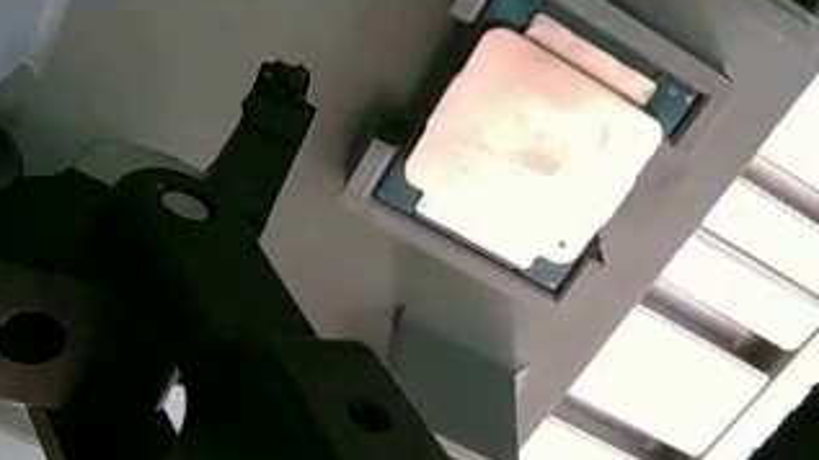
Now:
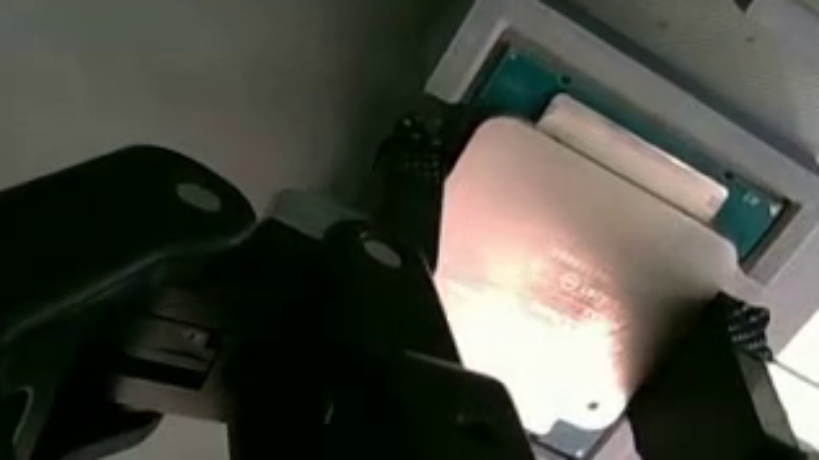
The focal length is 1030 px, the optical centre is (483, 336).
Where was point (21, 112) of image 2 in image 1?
[163, 33]
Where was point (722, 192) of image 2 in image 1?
[651, 85]
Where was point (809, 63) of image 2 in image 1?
out of view
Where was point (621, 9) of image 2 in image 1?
out of view
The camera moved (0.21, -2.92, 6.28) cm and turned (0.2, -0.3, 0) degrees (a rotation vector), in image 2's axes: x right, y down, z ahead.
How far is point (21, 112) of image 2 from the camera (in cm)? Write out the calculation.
In image 1: (163, 33)
Lens distortion: small
Without the rotation = (163, 33) rotated by (-0.2, 0.3, 0) degrees = (169, 37)
Disparity in x = 169 - 21 = 148 px
Pixels from centre = 169 - 483 = -314 px
Depth = (focal length * move right - pixels from centre * move ahead) / disparity = (1030 * 0.21 - (-314) * 6.28) / 148 = (216.3 - (-1971.92)) / 148 = 2188.22 / 148 = 14.8 cm
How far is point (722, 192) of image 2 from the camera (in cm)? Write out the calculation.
In image 1: (651, 85)
Lens distortion: small
Without the rotation = (651, 85) rotated by (-0.2, 0.3, 0) degrees = (656, 89)
Disparity in y = 89 - 192 = -103 px
Pixels from centre = 89 - 336 = -247 px
Depth = (focal length * move down - pixels from centre * move ahead) / disparity = (1030 * (-2.92) - (-247) * 6.28) / (-103) = (-3007.6 - (-1551.16)) / (-103) = -1456.44 / (-103) = 14.1 cm
